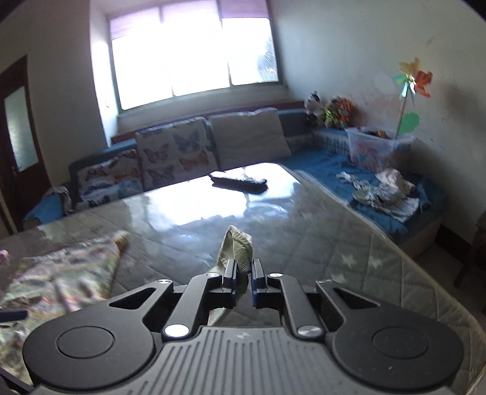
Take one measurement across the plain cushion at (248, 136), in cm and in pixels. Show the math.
Real span: about 60.2 cm
Opposite edges: (213, 144), (283, 130)
Apparent span = sqrt((283 - 213)^2 + (144 - 130)^2) = 71 px
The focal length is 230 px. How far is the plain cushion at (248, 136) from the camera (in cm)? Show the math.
Depth = focal length * real span / apparent span = 230 * 60.2 / 71 = 195.0 cm
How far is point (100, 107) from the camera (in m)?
1.60
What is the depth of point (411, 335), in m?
0.04
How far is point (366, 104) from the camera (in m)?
1.41
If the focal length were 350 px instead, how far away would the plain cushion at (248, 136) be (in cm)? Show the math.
Depth = focal length * real span / apparent span = 350 * 60.2 / 71 = 296.8 cm
